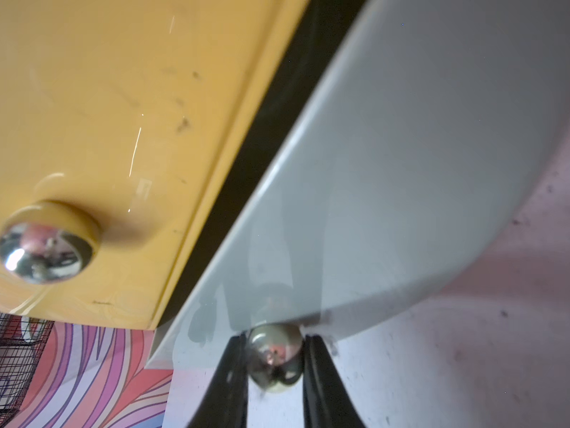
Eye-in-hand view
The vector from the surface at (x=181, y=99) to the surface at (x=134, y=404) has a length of 0.77 m.
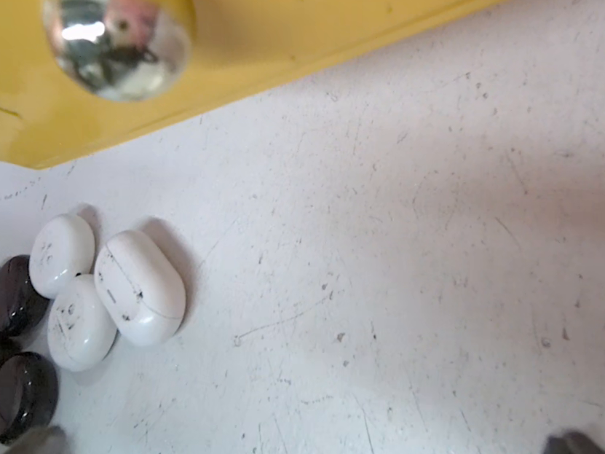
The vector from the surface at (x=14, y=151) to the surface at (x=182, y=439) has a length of 0.15 m.
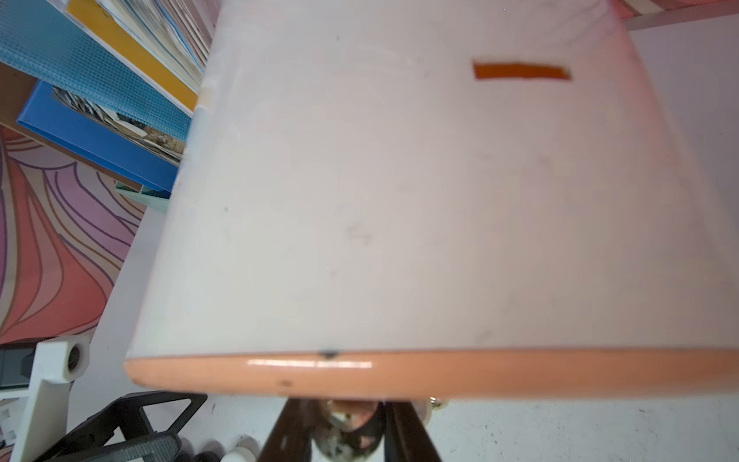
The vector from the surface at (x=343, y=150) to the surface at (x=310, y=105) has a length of 0.02 m.
